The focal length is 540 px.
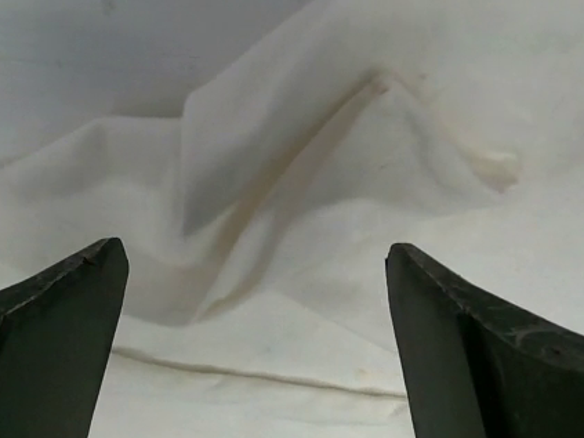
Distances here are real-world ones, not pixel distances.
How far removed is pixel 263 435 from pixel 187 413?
0.037 m

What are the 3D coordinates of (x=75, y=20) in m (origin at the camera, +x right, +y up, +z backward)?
(-0.065, 0.060, -0.157)

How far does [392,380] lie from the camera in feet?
0.769

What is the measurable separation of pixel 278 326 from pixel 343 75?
106 mm

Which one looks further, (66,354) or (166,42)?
(166,42)

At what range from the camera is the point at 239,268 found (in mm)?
205

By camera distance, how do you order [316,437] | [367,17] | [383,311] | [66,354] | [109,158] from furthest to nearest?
1. [316,437]
2. [383,311]
3. [109,158]
4. [367,17]
5. [66,354]

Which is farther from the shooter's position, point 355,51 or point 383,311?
point 383,311

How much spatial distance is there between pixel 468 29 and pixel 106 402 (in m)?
0.215

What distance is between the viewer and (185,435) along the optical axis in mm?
257

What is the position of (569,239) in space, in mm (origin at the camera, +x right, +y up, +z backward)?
(97, -7, -192)

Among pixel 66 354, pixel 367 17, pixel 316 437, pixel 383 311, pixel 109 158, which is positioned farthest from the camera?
pixel 316 437

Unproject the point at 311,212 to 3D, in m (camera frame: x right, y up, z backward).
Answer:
(0.007, 0.003, -0.190)

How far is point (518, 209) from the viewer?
0.186 m

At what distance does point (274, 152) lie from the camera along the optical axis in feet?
0.583

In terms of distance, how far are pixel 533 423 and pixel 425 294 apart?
0.046m

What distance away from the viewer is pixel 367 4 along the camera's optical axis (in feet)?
0.497

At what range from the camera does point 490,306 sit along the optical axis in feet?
0.324

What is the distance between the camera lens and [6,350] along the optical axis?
0.086 m

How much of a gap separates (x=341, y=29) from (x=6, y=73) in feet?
0.350

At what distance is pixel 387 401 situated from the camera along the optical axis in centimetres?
24.2

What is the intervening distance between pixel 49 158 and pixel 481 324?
152 millimetres

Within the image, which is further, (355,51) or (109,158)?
(109,158)
